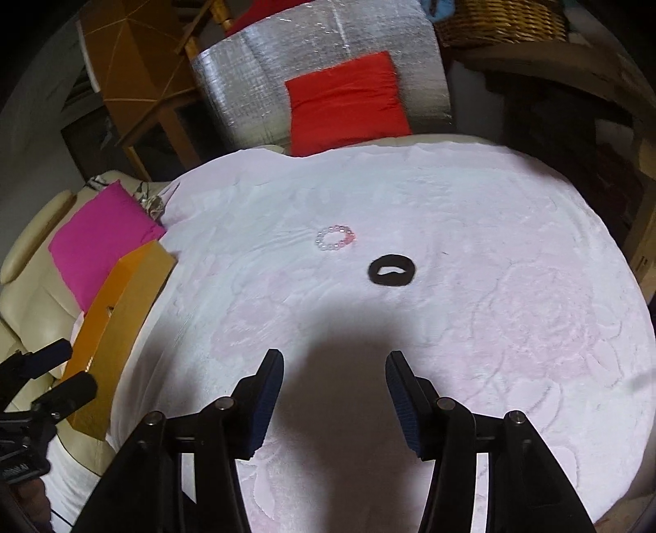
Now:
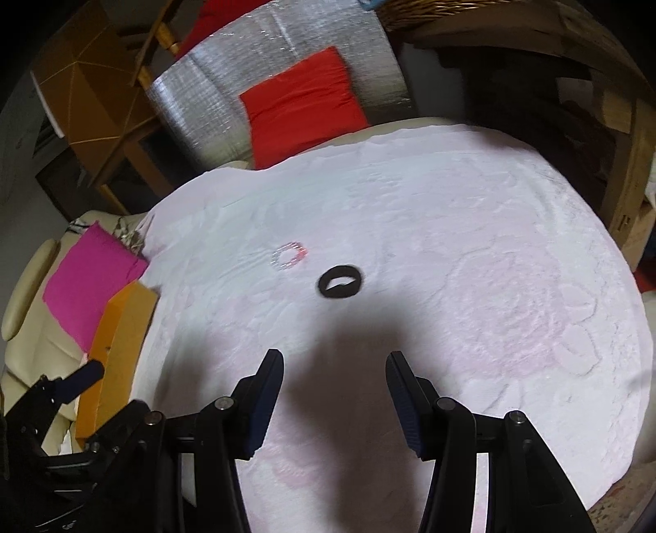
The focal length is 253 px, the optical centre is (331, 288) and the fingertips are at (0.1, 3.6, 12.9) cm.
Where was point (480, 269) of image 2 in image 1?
[527, 279]
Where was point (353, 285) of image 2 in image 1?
[406, 274]
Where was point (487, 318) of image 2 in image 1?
[533, 323]
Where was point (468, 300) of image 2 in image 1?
[517, 305]
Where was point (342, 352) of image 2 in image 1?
[393, 339]
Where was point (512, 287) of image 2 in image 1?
[554, 299]
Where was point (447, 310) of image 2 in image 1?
[499, 311]
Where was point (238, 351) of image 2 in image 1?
[270, 327]
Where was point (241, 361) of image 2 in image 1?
[272, 338]
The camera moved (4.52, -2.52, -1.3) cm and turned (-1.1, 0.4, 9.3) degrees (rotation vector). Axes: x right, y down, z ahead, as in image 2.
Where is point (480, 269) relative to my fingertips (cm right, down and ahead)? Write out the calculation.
Match in image 1: (527, 279)
Lens distortion: too large to triangulate
Depth ≈ 20.0 cm
Right of the camera ≈ 13.5 cm
Down from the camera ≈ -1.7 cm
From the fingertips = (right, down, depth) - fingertips = (13.5, -1.7, 20.0) - (0.1, 3.6, 12.9) = (13.4, -5.3, 7.1) cm
Between the fingers? no
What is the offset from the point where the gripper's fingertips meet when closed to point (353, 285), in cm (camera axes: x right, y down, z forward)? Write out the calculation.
Match in image 1: (406, 274)
Lens distortion: small
Corrected for the turn = (406, 274) rotated by (1.1, -0.4, -9.3) degrees = (401, 257)
Parallax in x = 401 - 353 = 48 px
Pixels from centre = 401 - 331 = 70 px
Depth = (focal length × move right - pixels from centre × move ahead) / parallax = (253 × 4.52 - 70 × (-1.3)) / 48 = (1143.56 - (-91)) / 48 = 1234.56 / 48 = 25.7 cm
Right of the camera = (x - centre x) × depth / focal length = (353 - 331) × 25.7 / 253 = 2.2 cm
Down from the camera = (y - centre y) × depth / focal length = (285 - 288) × 25.7 / 253 = -0.3 cm
From the fingertips = (right, down, depth) - fingertips = (2.2, -0.3, 25.7) - (0.1, 3.6, 12.9) = (2.1, -3.9, 12.8) cm
Between the fingers? no
